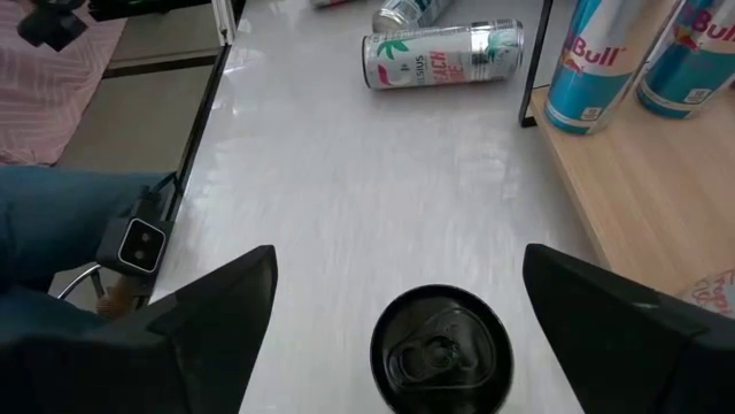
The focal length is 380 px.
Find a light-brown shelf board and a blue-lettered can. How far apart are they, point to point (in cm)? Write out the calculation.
Light-brown shelf board: pixel (647, 171), depth ≈ 27.5 cm
Blue-lettered can: pixel (616, 28), depth ≈ 21.5 cm
Difference across the image ≈ 10.1 cm
Depth difference = 27.5 − 21.5 = 6.0 cm
Distance = √(difference across the image² + depth difference²) = √(10.1² + 6.0²) = 11.7 cm
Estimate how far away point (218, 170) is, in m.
0.420
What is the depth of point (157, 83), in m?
1.772
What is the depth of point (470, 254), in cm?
31.9
